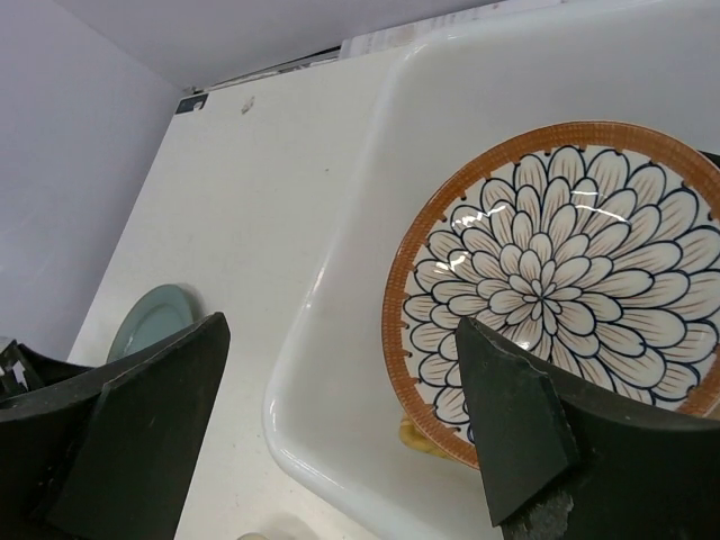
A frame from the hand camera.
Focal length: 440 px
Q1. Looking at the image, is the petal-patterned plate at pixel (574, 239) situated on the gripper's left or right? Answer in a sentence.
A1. Relative to my fingers, the petal-patterned plate at pixel (574, 239) is on my right.

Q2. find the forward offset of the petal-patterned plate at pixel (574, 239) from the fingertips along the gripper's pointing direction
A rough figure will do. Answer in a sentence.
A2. Along the gripper's pointing direction, the petal-patterned plate at pixel (574, 239) lies ahead of the fingertips by 10 cm.

